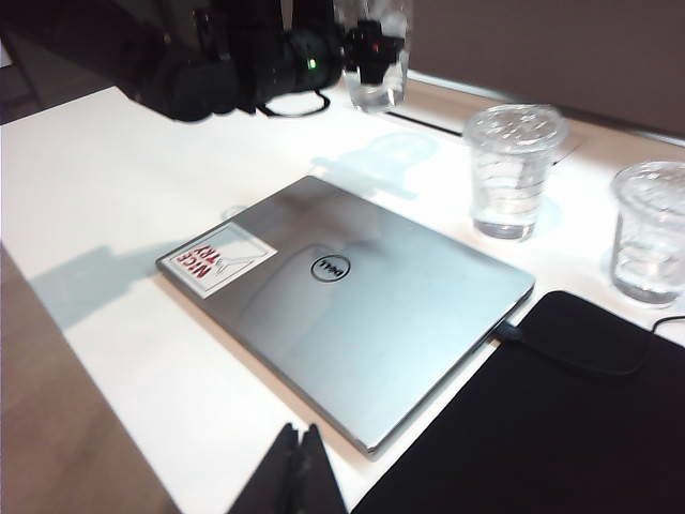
1. How far does the hand need to go straight ahead to be even with the silver-grey laptop near 353,311? (Unit: cm) Roughly is fine.
The silver-grey laptop near 353,311: 29 cm.
